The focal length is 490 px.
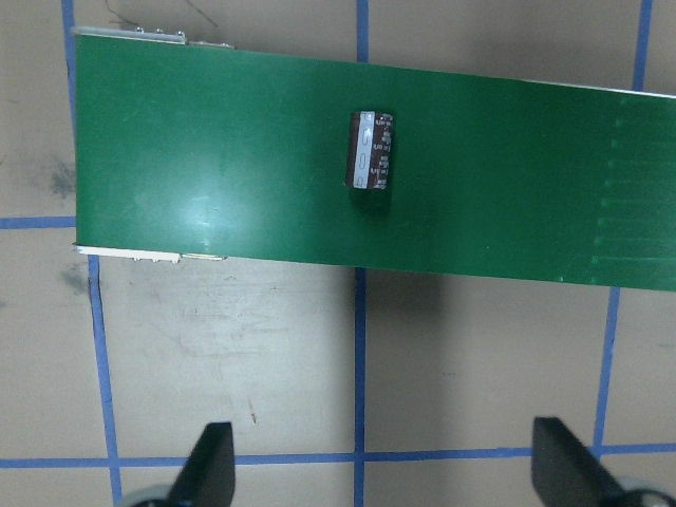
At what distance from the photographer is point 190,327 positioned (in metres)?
0.455

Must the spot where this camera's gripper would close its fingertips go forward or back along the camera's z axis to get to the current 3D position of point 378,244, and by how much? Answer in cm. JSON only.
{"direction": "forward", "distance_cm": 21.5}

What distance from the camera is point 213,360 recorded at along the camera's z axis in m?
0.462

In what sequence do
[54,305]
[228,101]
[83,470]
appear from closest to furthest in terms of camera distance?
[228,101], [54,305], [83,470]

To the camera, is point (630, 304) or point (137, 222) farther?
point (630, 304)

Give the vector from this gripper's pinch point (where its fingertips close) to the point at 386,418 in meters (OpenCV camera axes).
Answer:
(0.031, 0.105, 0.319)

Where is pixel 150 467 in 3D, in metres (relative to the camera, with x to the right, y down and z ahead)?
(-0.189, 0.211, 0.479)

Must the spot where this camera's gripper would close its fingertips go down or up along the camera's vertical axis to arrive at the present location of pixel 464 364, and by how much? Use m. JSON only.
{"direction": "down", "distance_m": 0.050}

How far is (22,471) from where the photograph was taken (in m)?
0.474

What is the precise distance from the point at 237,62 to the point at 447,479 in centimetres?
43.4

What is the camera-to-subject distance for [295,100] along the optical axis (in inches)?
13.90

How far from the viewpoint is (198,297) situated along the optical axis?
450mm

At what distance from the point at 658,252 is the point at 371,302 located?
0.788ft

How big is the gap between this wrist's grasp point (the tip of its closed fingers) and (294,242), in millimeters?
227

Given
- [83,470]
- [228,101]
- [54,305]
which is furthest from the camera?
[83,470]

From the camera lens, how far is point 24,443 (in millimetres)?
469

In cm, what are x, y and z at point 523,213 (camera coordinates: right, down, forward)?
(13.9, -3.0, 37.7)

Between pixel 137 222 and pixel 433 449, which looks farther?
pixel 433 449

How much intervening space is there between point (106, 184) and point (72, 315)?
0.516 feet

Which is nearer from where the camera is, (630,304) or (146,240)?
(146,240)

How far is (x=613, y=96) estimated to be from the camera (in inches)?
14.30

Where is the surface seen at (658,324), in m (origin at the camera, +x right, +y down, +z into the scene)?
(0.307, 0.070, 0.474)

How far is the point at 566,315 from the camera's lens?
0.468 m

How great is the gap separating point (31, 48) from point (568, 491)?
482 millimetres

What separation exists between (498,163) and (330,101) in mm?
134

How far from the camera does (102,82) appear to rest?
346mm

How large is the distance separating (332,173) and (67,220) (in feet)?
0.811
